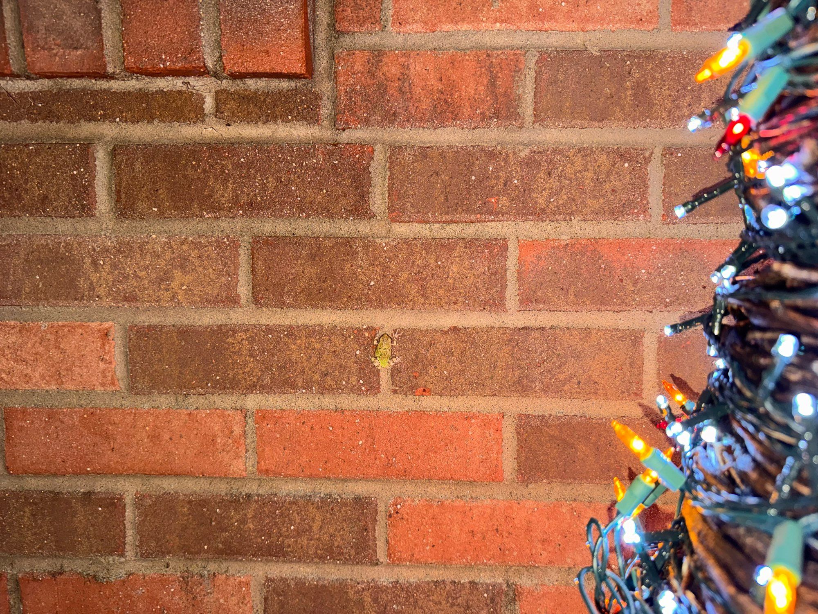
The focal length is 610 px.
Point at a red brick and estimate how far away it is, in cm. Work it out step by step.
Location: (517, 184)
Endpoints: (389, 184), (647, 184)
Apparent size = 647 - 389 = 258 px
True size ≈ 19.2 cm
Depth = focal length · true size / apparent size = 610 · 19.2 / 258 = 45.4 cm
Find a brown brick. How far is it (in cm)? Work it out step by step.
Location: (243, 181)
Endpoints: (116, 181), (369, 181)
Apparent size = 369 - 116 = 253 px
True size ≈ 19.2 cm
Depth = focal length · true size / apparent size = 610 · 19.2 / 253 = 46.3 cm
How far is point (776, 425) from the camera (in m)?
0.24
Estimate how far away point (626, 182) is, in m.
0.45
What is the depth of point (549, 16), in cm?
44.4
